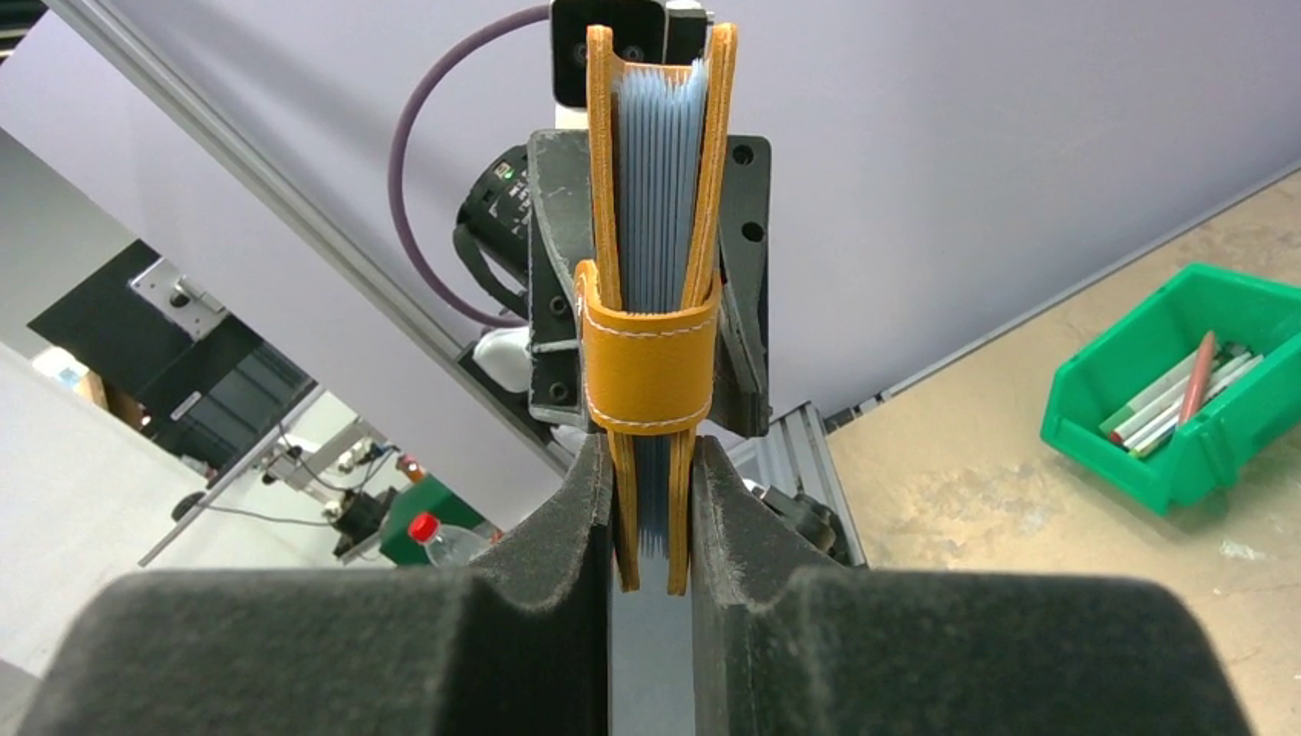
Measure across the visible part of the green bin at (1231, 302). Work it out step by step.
Actual size ≈ 13.6 cm
Edges: (1131, 312), (1248, 460)
Size in the image = sqrt((1248 - 1131)^2 + (460 - 312)^2) = 189 px
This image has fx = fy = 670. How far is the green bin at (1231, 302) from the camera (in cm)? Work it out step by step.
Depth = focal length * actual size / size in the image = 670 * 13.6 / 189 = 48.2 cm
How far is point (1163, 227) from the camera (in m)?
0.72
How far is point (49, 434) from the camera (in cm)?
238.5
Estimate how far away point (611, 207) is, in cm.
10.8
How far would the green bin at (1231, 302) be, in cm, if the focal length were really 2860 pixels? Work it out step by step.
Depth = focal length * actual size / size in the image = 2860 * 13.6 / 189 = 205.8 cm
